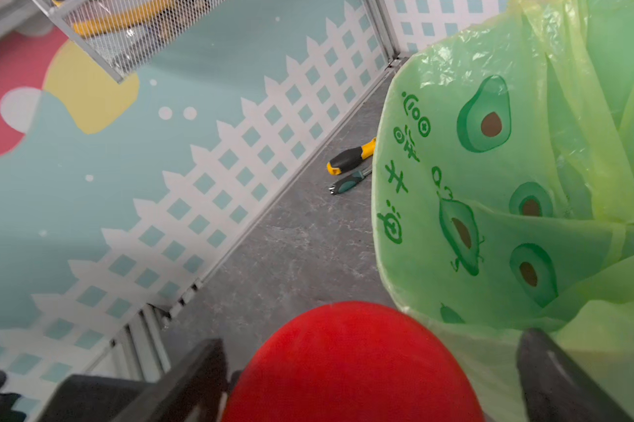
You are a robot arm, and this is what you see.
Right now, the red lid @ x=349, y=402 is 1.4cm from the gripper tips.
